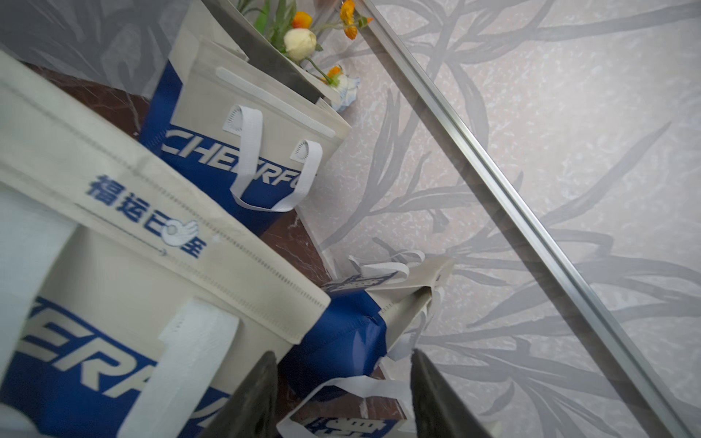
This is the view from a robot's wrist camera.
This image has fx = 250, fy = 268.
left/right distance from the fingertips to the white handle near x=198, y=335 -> left 77 millimeters
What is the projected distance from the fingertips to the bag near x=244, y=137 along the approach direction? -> 205 millimeters
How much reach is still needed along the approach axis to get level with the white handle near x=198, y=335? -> 28 millimeters
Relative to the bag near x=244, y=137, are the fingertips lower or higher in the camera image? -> lower
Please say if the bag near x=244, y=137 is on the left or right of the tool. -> left
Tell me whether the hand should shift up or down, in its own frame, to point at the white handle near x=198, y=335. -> down
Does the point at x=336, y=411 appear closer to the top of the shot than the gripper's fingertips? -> no
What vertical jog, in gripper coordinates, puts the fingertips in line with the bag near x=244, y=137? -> up 45 millimeters
